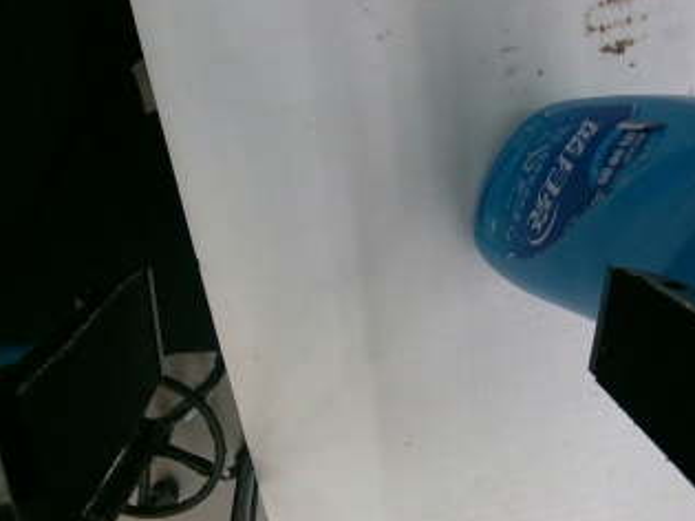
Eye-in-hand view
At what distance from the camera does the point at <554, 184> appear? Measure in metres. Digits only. 0.189
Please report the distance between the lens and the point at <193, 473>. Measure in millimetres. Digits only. 1119
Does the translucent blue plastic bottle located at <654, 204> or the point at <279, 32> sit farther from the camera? point at <279, 32>
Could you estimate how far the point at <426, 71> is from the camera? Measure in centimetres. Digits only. 24.9
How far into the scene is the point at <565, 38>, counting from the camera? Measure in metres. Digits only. 0.247
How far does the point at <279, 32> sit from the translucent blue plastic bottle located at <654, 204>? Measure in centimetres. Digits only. 19.0
